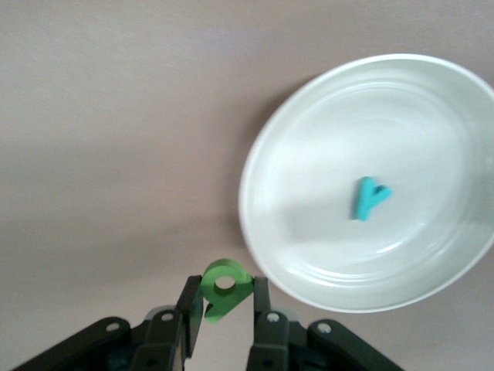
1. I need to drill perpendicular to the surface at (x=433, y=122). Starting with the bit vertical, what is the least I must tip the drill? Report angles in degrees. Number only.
13
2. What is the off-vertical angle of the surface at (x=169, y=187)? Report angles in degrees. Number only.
90
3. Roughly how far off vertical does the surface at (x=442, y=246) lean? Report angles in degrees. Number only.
64
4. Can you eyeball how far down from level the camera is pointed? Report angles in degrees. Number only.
71
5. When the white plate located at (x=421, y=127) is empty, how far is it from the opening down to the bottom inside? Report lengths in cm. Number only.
2.0
